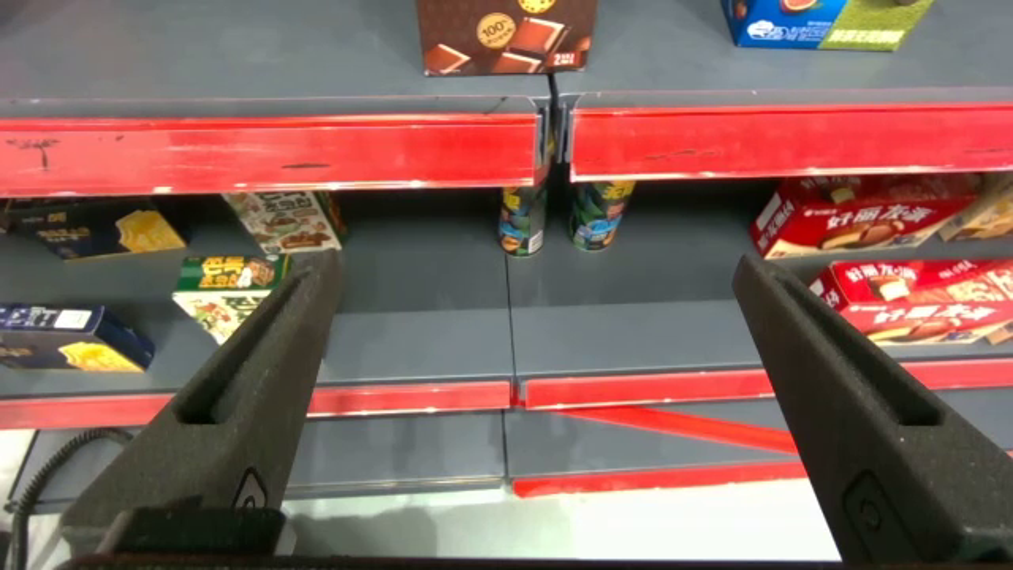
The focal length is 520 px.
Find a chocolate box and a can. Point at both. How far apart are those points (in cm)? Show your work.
Chocolate box: at (486, 37), depth ≈ 26.8 cm
Can: at (599, 197), depth ≈ 60.6 cm
Gap in the image plane ≈ 12.3 cm
Depth gap = 60.6 − 26.8 = 33.8 cm
Total distance = √(gap in the image plane² + depth gap²) = √(12.3² + 33.8²) = 36.0 cm
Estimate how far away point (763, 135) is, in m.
0.289
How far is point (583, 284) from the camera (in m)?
0.657
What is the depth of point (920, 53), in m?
0.298
